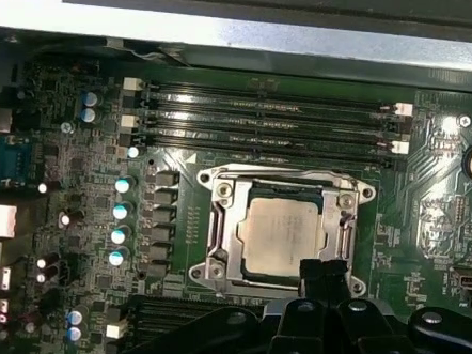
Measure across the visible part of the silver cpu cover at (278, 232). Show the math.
True span ≈ 8.1 cm
Edge pixels: (209, 227), (353, 238)
Span in pixels = √((353 - 209)² + (238 - 227)²) = 144 px
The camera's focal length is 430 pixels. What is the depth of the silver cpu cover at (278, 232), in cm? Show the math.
Depth = focal length × true span / span in pixels = 430 × 8.1 / 144 = 24.2 cm
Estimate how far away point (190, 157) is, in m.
0.24
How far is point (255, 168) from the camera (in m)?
0.24
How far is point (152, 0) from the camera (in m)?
0.10
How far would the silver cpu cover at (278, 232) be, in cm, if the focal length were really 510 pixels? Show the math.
Depth = focal length × true span / span in pixels = 510 × 8.1 / 144 = 28.7 cm
